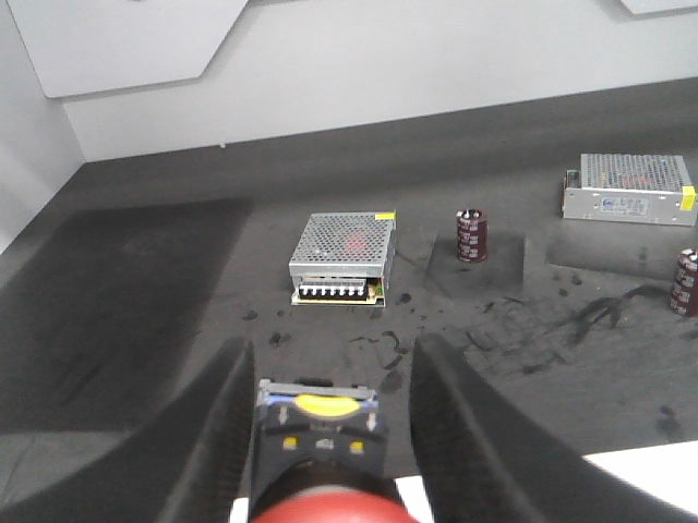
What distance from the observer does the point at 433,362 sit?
102 mm

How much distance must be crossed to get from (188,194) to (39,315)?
29.1 cm

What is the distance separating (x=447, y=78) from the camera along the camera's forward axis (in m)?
0.961

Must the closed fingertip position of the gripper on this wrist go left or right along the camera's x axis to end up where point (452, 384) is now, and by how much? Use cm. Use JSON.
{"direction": "right", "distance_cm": 2.0}

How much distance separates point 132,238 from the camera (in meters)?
0.724

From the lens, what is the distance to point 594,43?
938 mm

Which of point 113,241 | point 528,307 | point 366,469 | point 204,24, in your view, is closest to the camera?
point 366,469

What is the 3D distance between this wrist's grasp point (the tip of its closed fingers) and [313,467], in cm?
2.4

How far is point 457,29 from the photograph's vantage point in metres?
0.916

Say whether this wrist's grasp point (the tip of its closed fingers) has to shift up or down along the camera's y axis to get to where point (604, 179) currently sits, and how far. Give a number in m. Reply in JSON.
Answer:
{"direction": "up", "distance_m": 0.096}

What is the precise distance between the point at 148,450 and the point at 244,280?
0.531m

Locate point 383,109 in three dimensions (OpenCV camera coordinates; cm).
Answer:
(8.8, -23.5, 98.5)

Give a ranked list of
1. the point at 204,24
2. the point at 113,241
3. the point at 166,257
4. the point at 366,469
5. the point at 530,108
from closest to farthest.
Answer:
the point at 366,469
the point at 166,257
the point at 113,241
the point at 204,24
the point at 530,108

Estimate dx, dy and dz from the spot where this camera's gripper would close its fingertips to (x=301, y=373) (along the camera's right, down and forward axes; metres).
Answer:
(-0.029, 0.087, 0.343)

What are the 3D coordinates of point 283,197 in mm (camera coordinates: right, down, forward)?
(-75, -58, 771)

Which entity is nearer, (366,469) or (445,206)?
(366,469)

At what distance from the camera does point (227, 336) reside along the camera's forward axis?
52.1 cm

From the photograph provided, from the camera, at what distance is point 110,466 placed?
70mm

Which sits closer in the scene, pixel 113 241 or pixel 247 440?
pixel 247 440

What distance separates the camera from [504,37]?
92.6 centimetres

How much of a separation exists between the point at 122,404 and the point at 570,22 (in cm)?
89.4

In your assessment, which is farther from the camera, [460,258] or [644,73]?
[644,73]

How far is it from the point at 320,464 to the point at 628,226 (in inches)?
23.21

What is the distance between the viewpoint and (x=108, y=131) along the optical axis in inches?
38.90

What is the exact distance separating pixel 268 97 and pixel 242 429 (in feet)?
3.011

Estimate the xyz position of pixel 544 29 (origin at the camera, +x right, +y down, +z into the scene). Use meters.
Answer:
(0.356, -0.354, 0.922)

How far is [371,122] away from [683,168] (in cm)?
52.3
